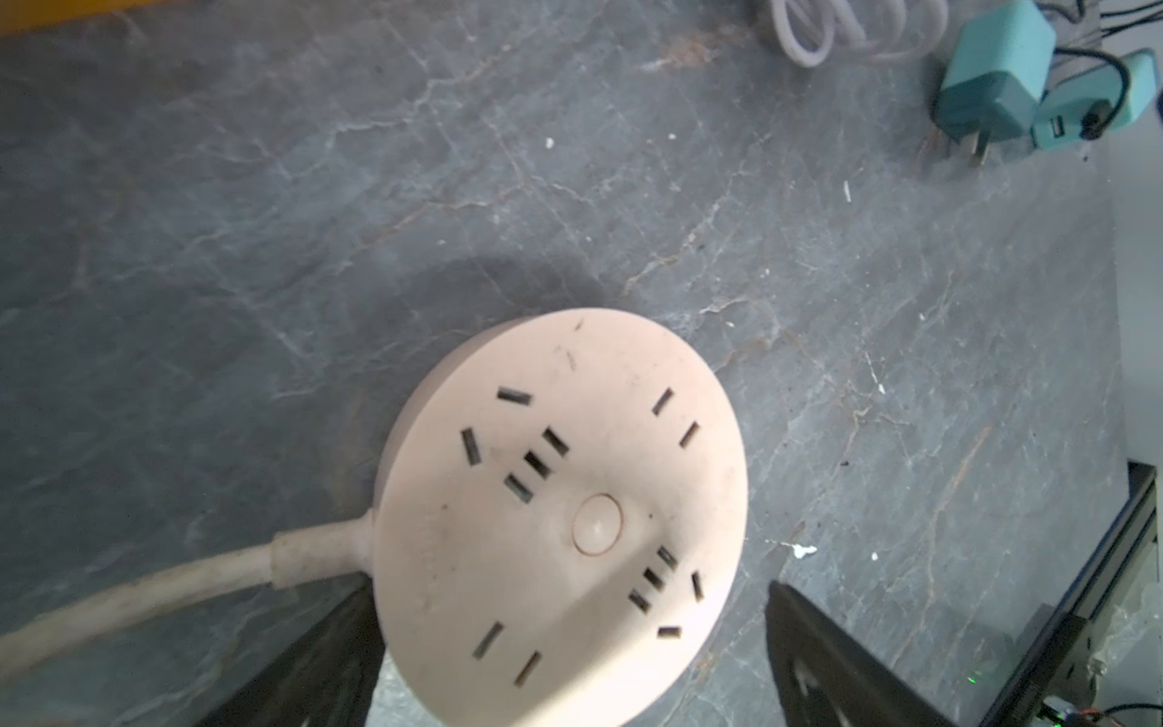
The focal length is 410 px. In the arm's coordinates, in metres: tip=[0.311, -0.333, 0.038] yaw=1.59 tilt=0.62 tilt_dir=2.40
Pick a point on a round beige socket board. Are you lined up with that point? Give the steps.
Round beige socket board: pixel (563, 475)
Going straight down, the gripper lands at: (574, 604)
Offset right in the image ≈ -0.002 m
Offset up in the image ≈ 0.028 m
Image right, in the arm's axes = (cos(yaw), sin(yaw)) = (cos(1.59), sin(1.59)) = (-0.019, 1.000)
Image up, in the arm's axes = (-sin(yaw), cos(yaw)) = (-1.000, -0.019)
Move = offset right × image right + offset up × image up = -0.002 × (-0.019, 1.000) + 0.028 × (-1.000, -0.019) = (-0.028, -0.003) m
Target = tip + move = (0.311, -0.333) + (-0.028, -0.003) = (0.283, -0.336) m
Distance to move = √((-0.028)² + (-0.003)²) = 0.028 m
Lined up (within 0.02 m)? 0.028 ≥ 0.02, so no
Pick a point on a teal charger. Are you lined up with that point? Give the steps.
Teal charger: pixel (987, 104)
Going straight down, the gripper lands at: (574, 604)
Offset right in the image ≈ 0.226 m
Offset up in the image ≈ 0.167 m
Image right, in the arm's axes = (cos(yaw), sin(yaw)) = (cos(1.59), sin(1.59)) = (-0.019, 1.000)
Image up, in the arm's axes = (-sin(yaw), cos(yaw)) = (-1.000, -0.019)
Move = offset right × image right + offset up × image up = 0.226 × (-0.019, 1.000) + 0.167 × (-1.000, -0.019) = (-0.171, 0.223) m
Target = tip + move = (0.311, -0.333) + (-0.171, 0.223) = (0.140, -0.110) m
Distance to move = √((-0.171)² + 0.223²) = 0.281 m
Lined up (within 0.02 m)? 0.281 ≥ 0.02, so no
